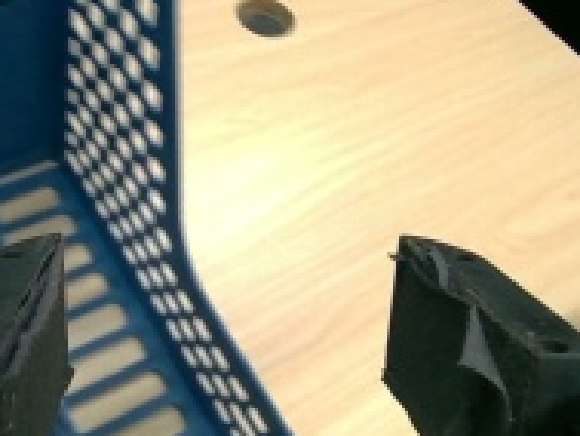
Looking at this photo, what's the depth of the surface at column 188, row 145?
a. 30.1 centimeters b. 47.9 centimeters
b. 47.9 centimeters
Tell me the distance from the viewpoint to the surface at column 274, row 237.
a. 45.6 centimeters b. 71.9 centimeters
a. 45.6 centimeters
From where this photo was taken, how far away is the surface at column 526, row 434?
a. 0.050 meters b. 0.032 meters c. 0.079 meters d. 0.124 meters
c. 0.079 meters
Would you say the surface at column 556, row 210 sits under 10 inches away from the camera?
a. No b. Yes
a. No
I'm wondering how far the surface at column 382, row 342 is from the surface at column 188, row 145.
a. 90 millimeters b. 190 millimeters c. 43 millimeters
b. 190 millimeters
